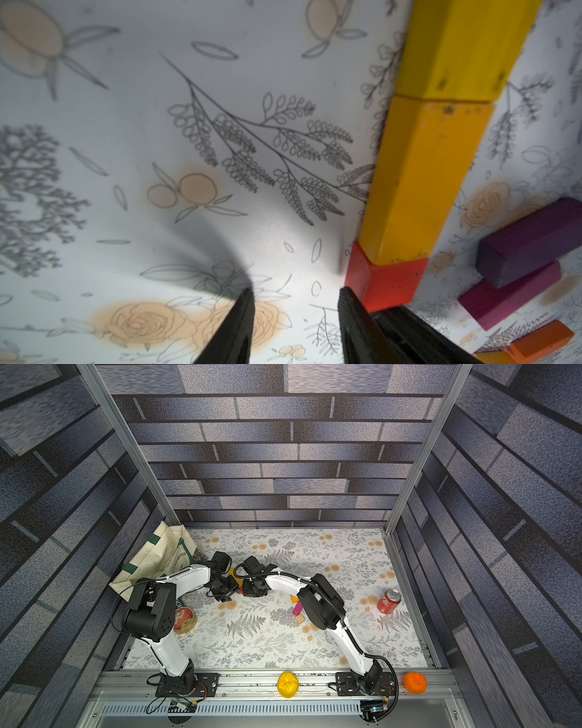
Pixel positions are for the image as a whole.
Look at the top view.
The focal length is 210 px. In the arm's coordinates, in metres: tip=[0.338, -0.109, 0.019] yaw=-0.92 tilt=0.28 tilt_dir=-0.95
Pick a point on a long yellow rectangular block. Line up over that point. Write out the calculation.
Long yellow rectangular block: pixel (463, 47)
Going straight down, the gripper lands at: (291, 288)
Error right in the image: about 0.042 m
Error up in the image: about 0.092 m
Image right, in the arm's axes = (cos(yaw), sin(yaw)) = (cos(-0.92), sin(-0.92)) = (0.606, -0.796)
Image up, in the arm's axes = (-sin(yaw), cos(yaw)) = (0.796, 0.606)
Move = error right * image right + error up * image up = 0.042 * (0.606, -0.796) + 0.092 * (0.796, 0.606) = (0.099, 0.022) m
Target = tip + move = (0.338, -0.109) + (0.099, 0.022) = (0.437, -0.087) m
Length of the move = sqrt(0.099^2 + 0.022^2) = 0.101 m
Lined up before moving (within 0.02 m)? 0.101 >= 0.02, so no
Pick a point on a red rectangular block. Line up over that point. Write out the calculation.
Red rectangular block: pixel (386, 280)
Going straight down, the gripper lands at: (291, 288)
Error right in the image: about 0.039 m
Error up in the image: about 0.010 m
Image right, in the arm's axes = (cos(yaw), sin(yaw)) = (cos(-0.92), sin(-0.92)) = (0.606, -0.796)
Image up, in the arm's axes = (-sin(yaw), cos(yaw)) = (0.796, 0.606)
Move = error right * image right + error up * image up = 0.039 * (0.606, -0.796) + 0.010 * (0.796, 0.606) = (0.032, -0.025) m
Target = tip + move = (0.338, -0.109) + (0.032, -0.025) = (0.370, -0.134) m
Length of the move = sqrt(0.032^2 + (-0.025)^2) = 0.041 m
Lined up before moving (within 0.02 m)? 0.041 >= 0.02, so no
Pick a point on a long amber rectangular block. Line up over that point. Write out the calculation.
Long amber rectangular block: pixel (425, 163)
Going straight down, the gripper lands at: (291, 288)
Error right in the image: about 0.041 m
Error up in the image: about 0.062 m
Image right, in the arm's axes = (cos(yaw), sin(yaw)) = (cos(-0.92), sin(-0.92)) = (0.606, -0.796)
Image up, in the arm's axes = (-sin(yaw), cos(yaw)) = (0.796, 0.606)
Move = error right * image right + error up * image up = 0.041 * (0.606, -0.796) + 0.062 * (0.796, 0.606) = (0.074, 0.005) m
Target = tip + move = (0.338, -0.109) + (0.074, 0.005) = (0.412, -0.104) m
Length of the move = sqrt(0.074^2 + 0.005^2) = 0.074 m
Lined up before moving (within 0.02 m)? 0.074 >= 0.02, so no
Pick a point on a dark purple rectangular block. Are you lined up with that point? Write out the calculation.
Dark purple rectangular block: pixel (532, 238)
Going straight down, the gripper lands at: (291, 288)
Error right in the image: about 0.132 m
Error up in the image: about 0.010 m
Image right, in the arm's axes = (cos(yaw), sin(yaw)) = (cos(-0.92), sin(-0.92)) = (0.606, -0.796)
Image up, in the arm's axes = (-sin(yaw), cos(yaw)) = (0.796, 0.606)
Move = error right * image right + error up * image up = 0.132 * (0.606, -0.796) + 0.010 * (0.796, 0.606) = (0.088, -0.099) m
Target = tip + move = (0.338, -0.109) + (0.088, -0.099) = (0.426, -0.208) m
Length of the move = sqrt(0.088^2 + (-0.099)^2) = 0.132 m
Lined up (within 0.02 m)? 0.132 >= 0.02, so no
